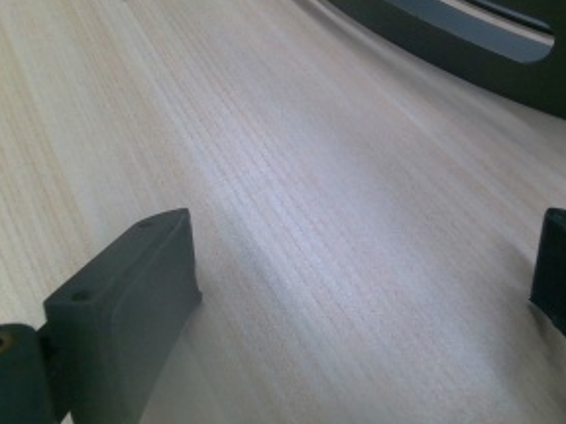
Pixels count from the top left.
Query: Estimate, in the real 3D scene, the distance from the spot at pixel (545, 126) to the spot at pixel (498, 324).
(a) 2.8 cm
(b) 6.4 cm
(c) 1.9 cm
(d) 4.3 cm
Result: b
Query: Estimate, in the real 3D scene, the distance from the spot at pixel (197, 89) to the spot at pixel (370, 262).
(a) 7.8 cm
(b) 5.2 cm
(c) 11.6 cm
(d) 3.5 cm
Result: a
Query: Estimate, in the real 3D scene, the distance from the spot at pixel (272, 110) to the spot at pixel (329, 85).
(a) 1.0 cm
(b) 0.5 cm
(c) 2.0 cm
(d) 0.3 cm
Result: c
